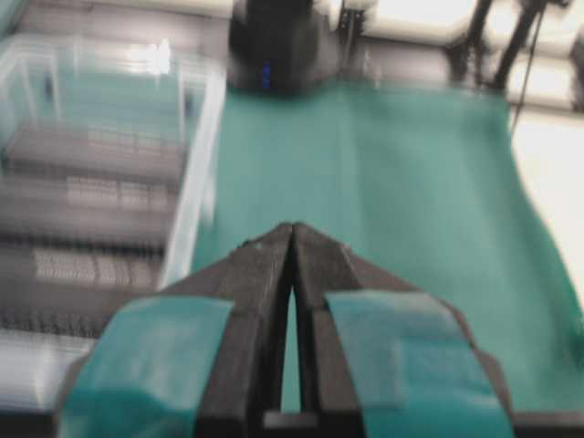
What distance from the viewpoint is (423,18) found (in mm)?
976

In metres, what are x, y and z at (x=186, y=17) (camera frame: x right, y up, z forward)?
(-0.142, 0.293, 0.861)

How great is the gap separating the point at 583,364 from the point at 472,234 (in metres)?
0.565

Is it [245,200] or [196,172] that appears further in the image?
[245,200]

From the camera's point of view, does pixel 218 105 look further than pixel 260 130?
No

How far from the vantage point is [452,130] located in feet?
2.483

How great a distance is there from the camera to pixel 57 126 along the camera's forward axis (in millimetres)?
506

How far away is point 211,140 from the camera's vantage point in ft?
1.464

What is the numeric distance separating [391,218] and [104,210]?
301 mm

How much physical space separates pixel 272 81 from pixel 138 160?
0.993 feet

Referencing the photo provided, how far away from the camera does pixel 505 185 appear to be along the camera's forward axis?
69.4 centimetres

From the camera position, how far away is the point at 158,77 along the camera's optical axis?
0.501 meters

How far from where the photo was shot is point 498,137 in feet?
2.497

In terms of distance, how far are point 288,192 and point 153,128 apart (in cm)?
17.0

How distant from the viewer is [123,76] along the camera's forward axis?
0.506 meters

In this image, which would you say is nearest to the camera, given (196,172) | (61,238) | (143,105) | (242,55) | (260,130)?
(196,172)

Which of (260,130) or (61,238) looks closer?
(61,238)

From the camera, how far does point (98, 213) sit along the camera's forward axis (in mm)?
497

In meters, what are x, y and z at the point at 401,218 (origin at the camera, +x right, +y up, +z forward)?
(0.130, -0.004, 0.632)

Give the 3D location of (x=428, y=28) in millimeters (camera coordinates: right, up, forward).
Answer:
(237, 302, 941)

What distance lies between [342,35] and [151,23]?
275 mm

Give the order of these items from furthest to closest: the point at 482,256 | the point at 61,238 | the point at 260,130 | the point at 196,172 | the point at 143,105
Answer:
the point at 260,130
the point at 143,105
the point at 61,238
the point at 196,172
the point at 482,256

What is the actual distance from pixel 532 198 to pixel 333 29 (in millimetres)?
359
